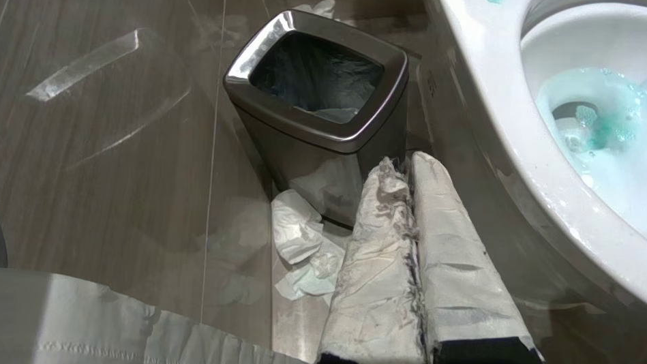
Operator: Is the spot at pixel x=380, y=140 more in the foreground than the spot at pixel x=168, y=75? (Y/N)
Robot: N
Operator: the camera and the spot at pixel x=481, y=119 more than 94 centimeters apart? (Y/N)
Robot: N
Operator: What's the distance to the spot at pixel x=607, y=223 from the camera position? In cm, please. Digits only.
Robot: 34.2
Operator: Find the distance between the spot at pixel x=50, y=362 and the camera. In cm, please. Digits only.
Robot: 16.0
Operator: What's the length of the vector from the spot at pixel x=481, y=119 to the spot at pixel x=607, y=223? In cm, please. Digits only.
Robot: 14.8
